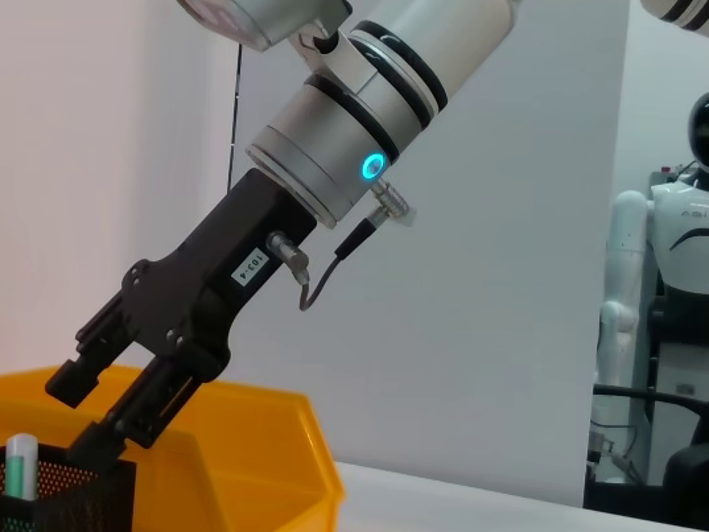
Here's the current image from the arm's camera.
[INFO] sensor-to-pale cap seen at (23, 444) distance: 15.6 inches.
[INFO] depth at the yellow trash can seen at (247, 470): 21.4 inches.
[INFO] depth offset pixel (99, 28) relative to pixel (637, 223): -61.8 inches.
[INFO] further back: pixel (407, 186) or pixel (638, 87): Pixel (638, 87).
